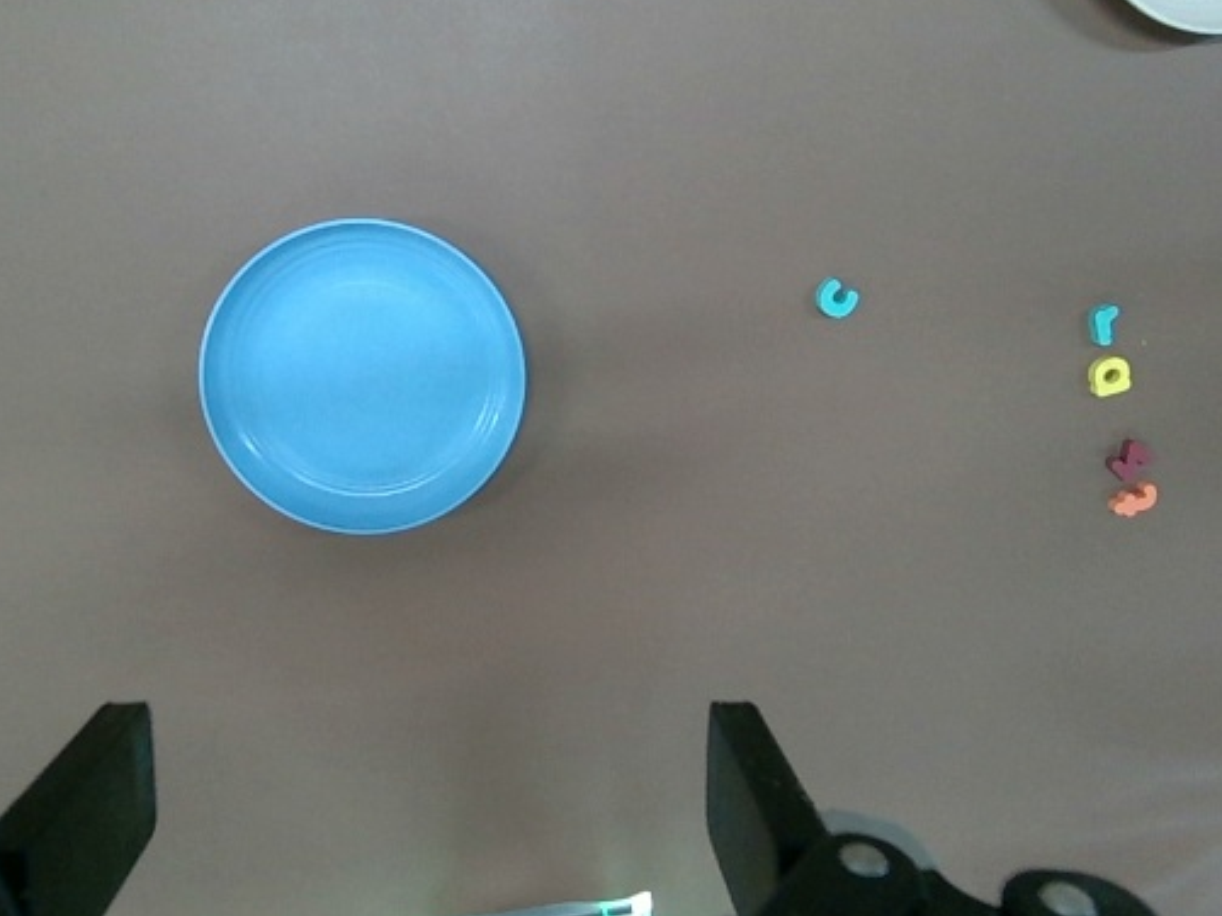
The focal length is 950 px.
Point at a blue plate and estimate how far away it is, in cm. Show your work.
Position in the image: (360, 377)
Opposite edges: (197, 376), (525, 376)
Size in pixels = 525 - 197 = 328 px
Actual size ≈ 20.1 cm
Distance from the camera = focal length * actual size / size in pixels = 950 * 20.1 / 328 = 58.2 cm
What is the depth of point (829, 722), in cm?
67.9
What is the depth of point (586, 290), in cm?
59.8
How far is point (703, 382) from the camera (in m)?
0.62
